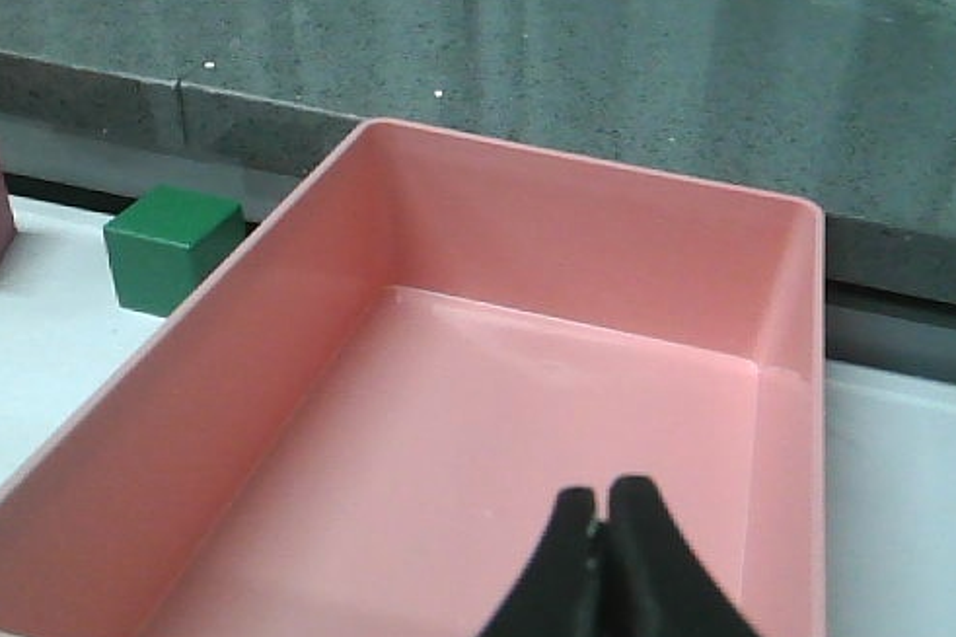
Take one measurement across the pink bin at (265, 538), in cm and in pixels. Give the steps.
Actual size: about 25.4 cm
Opposite edges: (41, 451), (820, 451)
Size in the image = 820 - 41 = 779 px
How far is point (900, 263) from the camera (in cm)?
50.3
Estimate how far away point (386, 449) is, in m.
0.444
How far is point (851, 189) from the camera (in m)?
0.521
